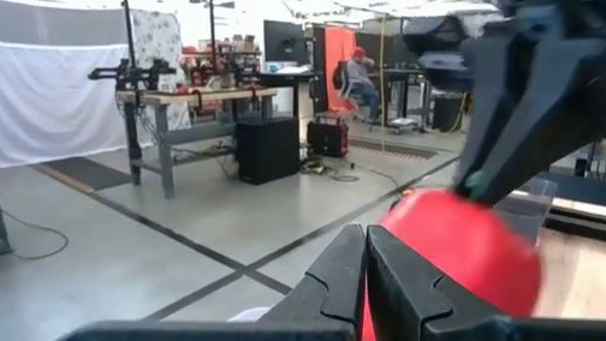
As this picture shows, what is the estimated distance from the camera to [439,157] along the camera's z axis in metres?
4.50

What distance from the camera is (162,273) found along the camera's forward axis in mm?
2204

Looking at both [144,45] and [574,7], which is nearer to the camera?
[574,7]

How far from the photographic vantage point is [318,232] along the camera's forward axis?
2652 mm

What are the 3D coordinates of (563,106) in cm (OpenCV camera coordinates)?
(11.2, -2.8, 15.9)

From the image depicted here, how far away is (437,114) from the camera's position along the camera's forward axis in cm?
563.6

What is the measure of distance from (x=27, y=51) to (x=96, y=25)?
72.5 cm

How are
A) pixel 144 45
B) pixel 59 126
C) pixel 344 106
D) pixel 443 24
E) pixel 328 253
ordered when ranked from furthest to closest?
1. pixel 344 106
2. pixel 59 126
3. pixel 144 45
4. pixel 443 24
5. pixel 328 253

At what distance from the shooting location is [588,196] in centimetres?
107.8

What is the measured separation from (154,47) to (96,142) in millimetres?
1412

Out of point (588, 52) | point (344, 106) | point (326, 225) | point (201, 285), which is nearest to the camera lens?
point (588, 52)

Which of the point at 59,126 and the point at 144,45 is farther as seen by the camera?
the point at 59,126

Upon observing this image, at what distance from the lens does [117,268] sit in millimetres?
2266

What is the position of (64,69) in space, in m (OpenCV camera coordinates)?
(-2.551, -1.088, 4.370)

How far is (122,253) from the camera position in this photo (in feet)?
7.97

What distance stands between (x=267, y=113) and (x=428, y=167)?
1817mm

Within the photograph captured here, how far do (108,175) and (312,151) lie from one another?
83.68 inches

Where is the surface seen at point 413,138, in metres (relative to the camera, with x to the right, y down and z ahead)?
(1.543, -0.444, 5.359)

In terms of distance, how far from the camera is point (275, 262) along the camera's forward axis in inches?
89.69

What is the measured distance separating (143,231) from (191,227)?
1.040 ft

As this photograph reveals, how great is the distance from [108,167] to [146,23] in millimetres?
1570

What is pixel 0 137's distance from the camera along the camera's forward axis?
163.44 inches

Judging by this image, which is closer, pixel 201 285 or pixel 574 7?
pixel 574 7
